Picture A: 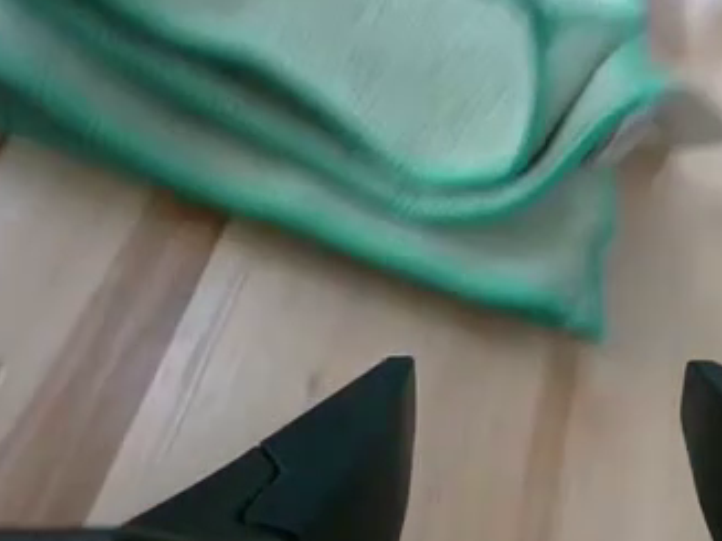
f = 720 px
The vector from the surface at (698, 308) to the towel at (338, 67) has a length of 141 millimeters.
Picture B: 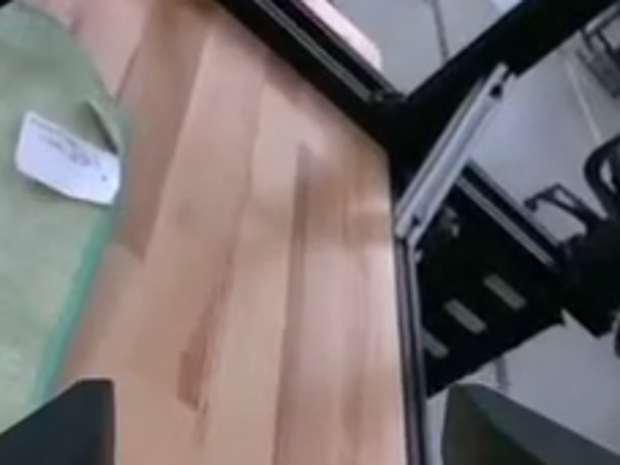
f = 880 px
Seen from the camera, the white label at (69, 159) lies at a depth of 419 millimeters.
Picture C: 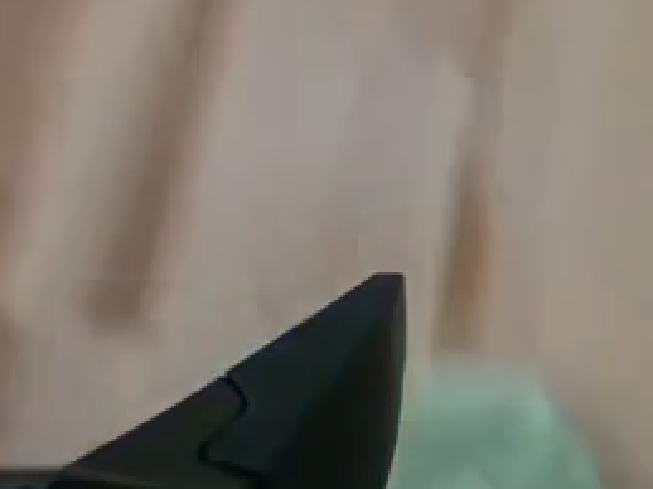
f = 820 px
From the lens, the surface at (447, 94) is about 305 millimeters away.
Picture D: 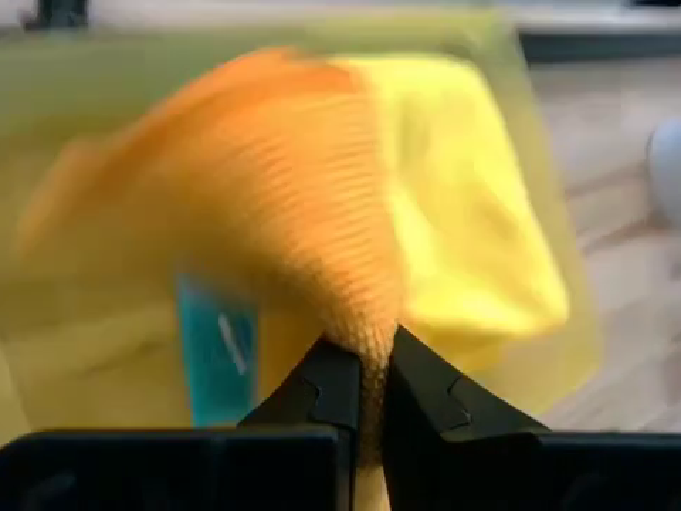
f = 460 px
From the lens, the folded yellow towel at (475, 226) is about 218 millimeters away.
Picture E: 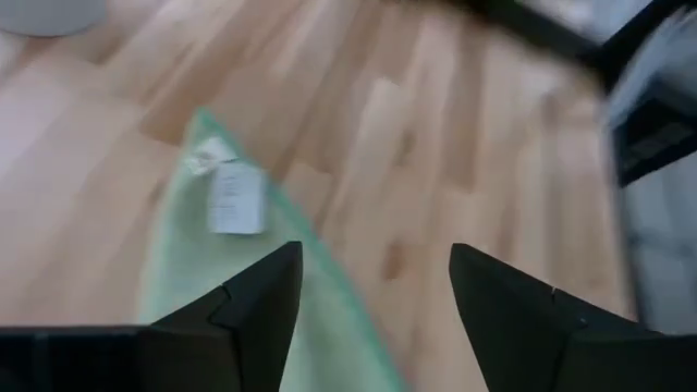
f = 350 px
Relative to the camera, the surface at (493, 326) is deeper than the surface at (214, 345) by 29 millimeters.
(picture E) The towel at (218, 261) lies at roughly 260 millimeters from the camera.
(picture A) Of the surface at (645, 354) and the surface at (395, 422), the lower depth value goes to the surface at (395, 422).
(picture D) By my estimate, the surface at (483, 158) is 221 millimeters from the camera.
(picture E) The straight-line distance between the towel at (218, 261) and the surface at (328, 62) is 239 millimeters.
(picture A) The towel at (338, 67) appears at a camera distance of 192 millimeters.
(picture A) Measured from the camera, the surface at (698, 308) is 227 millimeters away.
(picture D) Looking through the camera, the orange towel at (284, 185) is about 88 millimeters away.
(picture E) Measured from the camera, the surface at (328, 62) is 379 millimeters away.
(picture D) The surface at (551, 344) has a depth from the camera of 313 millimeters.
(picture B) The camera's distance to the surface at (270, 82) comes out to 647 millimeters.
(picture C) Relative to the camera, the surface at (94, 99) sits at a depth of 298 millimeters.
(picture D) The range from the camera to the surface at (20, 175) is 180 millimeters.
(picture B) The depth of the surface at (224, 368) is 415 millimeters.
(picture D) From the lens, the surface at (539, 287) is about 218 millimeters away.
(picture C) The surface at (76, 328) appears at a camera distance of 281 millimeters.
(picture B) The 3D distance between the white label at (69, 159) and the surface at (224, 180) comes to 117 millimeters.
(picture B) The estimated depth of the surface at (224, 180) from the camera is 516 millimeters.
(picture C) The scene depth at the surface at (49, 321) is 282 millimeters.
